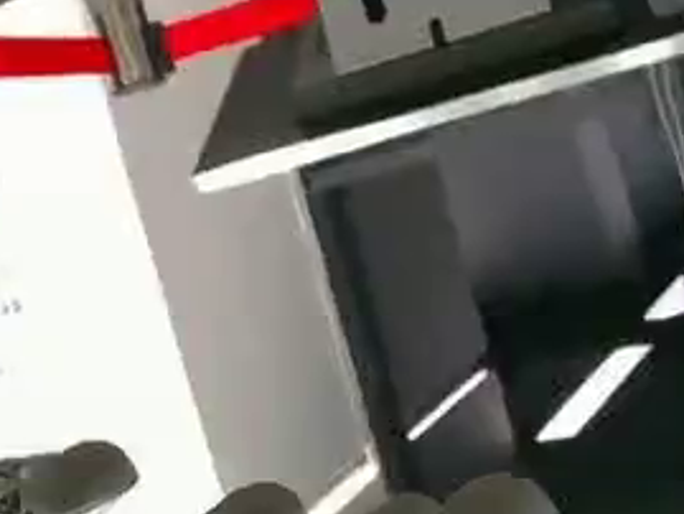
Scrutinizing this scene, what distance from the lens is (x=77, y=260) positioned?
10.627 ft

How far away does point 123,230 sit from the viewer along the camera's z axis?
317.2 centimetres

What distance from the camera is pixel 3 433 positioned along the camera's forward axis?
3447mm

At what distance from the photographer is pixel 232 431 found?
3.36 m

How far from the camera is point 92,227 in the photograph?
10.516ft

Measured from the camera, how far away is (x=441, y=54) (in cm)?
99.6

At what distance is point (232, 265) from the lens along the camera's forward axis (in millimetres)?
3547

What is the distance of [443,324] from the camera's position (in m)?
4.29

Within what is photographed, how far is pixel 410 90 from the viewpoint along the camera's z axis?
100.1 centimetres
